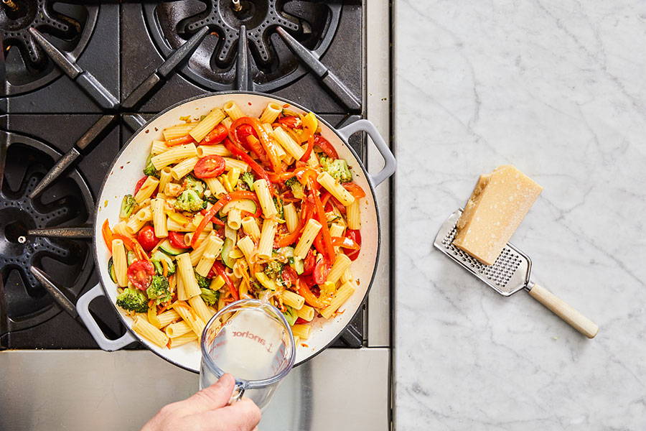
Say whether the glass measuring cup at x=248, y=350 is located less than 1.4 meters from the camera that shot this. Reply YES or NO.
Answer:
YES.
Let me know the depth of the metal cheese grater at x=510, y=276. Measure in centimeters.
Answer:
Depth: 98.4 centimeters.
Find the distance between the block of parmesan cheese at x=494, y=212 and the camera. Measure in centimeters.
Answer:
96.6 centimeters from the camera.
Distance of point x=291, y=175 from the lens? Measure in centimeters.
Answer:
About 89.9 centimeters from the camera.
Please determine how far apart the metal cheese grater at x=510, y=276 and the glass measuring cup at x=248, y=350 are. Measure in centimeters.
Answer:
roughly 33.8 centimeters
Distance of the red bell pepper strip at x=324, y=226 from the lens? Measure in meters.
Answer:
About 0.890 meters.
